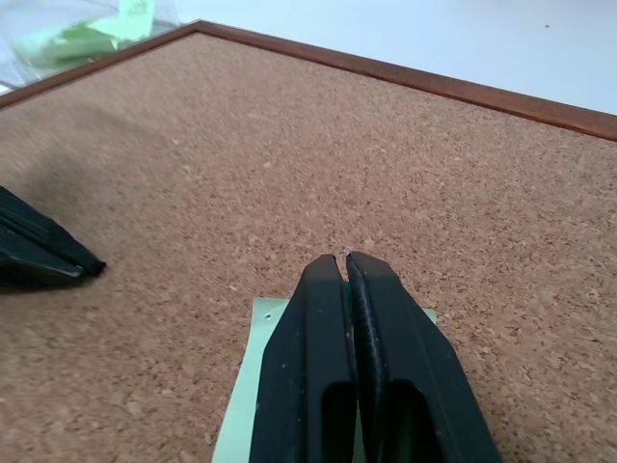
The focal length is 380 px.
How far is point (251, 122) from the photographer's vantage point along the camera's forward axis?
0.189m

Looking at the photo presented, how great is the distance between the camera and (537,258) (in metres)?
0.115

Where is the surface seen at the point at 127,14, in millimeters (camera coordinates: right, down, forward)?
(-150, -188, 325)

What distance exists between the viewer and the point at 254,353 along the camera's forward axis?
0.333 feet

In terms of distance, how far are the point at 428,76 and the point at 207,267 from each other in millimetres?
159

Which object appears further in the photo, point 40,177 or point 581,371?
point 40,177

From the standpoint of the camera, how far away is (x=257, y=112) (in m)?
0.196

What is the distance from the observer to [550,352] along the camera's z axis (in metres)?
0.094

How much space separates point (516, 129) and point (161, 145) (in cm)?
16.2

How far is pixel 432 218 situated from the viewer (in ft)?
0.431

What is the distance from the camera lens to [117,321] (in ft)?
0.370

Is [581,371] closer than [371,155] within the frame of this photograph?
Yes

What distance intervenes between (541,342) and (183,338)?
9.5 centimetres

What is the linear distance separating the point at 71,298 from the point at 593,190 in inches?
7.17

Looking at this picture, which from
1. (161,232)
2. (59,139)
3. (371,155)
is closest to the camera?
(161,232)

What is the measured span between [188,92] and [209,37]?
96 mm

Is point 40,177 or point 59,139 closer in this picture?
point 40,177

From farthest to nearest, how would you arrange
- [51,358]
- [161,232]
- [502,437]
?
[161,232]
[51,358]
[502,437]

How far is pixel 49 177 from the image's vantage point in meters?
0.171

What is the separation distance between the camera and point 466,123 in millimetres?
172

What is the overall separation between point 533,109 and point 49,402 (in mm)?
213

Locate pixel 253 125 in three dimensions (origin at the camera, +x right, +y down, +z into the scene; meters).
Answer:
(-0.024, -0.052, 0.186)

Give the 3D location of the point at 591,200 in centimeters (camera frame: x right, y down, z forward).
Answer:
(10.1, -1.1, 13.1)
